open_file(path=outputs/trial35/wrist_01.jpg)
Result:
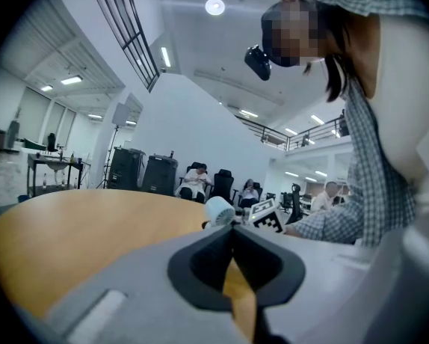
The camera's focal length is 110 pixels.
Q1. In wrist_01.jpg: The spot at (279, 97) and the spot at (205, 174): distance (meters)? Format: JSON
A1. {"result_m": 5.03}

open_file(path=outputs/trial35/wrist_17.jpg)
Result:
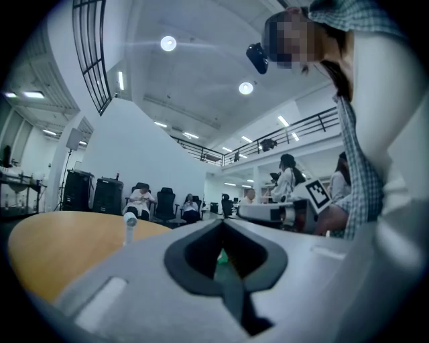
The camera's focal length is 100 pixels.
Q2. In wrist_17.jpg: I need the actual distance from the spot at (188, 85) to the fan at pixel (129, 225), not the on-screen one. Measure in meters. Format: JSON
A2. {"result_m": 5.13}

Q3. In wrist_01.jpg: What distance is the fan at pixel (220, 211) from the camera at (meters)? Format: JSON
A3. {"result_m": 0.22}

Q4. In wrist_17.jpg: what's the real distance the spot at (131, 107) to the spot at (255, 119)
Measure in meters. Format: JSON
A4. {"result_m": 5.04}

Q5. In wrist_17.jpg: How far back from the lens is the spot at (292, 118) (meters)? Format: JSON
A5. {"result_m": 4.09}

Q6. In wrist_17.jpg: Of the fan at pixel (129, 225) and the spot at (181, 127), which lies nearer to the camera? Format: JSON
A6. {"result": "fan at pixel (129, 225)"}

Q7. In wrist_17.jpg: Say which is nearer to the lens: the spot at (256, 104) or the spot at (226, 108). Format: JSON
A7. {"result": "spot at (256, 104)"}

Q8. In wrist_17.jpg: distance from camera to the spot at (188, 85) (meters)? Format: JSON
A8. {"result_m": 3.48}

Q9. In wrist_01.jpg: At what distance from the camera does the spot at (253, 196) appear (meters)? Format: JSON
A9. {"result_m": 2.25}

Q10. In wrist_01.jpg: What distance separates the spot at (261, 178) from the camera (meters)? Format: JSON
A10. {"result_m": 2.79}

